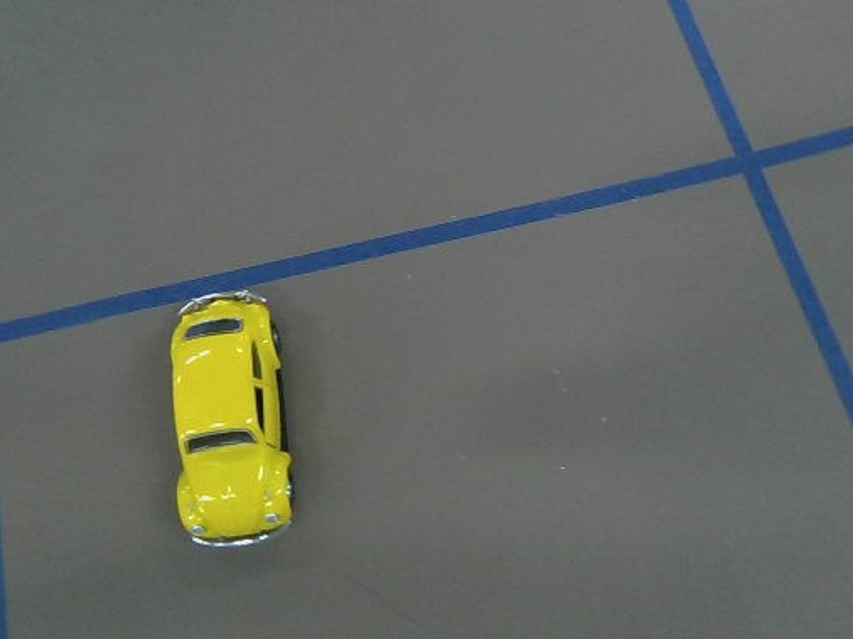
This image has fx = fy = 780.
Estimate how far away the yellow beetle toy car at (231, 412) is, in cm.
34.3
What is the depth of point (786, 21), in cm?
42.1
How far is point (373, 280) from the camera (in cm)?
37.6
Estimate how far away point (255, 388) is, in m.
0.334
